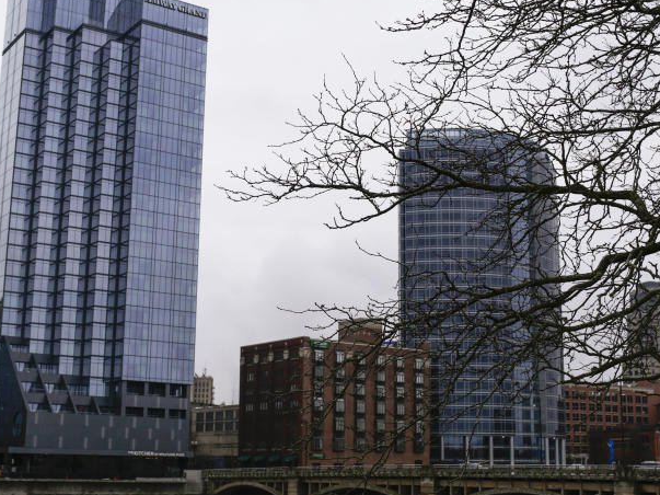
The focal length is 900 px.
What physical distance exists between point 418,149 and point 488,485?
74064 mm

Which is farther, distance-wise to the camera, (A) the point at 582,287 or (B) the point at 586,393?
(B) the point at 586,393

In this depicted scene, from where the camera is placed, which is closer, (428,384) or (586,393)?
(428,384)

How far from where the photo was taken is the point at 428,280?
8.96 metres

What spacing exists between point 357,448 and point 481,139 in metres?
3.46

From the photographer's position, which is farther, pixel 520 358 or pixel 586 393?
pixel 586 393

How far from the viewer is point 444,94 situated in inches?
303

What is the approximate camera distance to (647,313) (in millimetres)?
8412

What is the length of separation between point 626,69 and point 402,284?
2.92 metres

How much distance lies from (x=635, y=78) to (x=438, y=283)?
259 centimetres

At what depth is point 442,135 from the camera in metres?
8.70

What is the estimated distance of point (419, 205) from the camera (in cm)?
936

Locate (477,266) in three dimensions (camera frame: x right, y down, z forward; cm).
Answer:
(143, 19, 878)

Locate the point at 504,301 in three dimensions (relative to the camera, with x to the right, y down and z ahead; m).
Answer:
(1.97, 0.61, 10.27)

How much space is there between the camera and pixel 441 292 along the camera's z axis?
8146 millimetres

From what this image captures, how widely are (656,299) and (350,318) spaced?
309 cm

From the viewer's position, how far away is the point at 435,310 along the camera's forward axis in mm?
8622

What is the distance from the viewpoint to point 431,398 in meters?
8.86

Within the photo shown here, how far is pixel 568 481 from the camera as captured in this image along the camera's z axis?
72538mm

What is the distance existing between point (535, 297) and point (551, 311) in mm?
194

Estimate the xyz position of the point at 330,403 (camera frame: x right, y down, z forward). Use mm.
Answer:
(0, 1387, 8038)
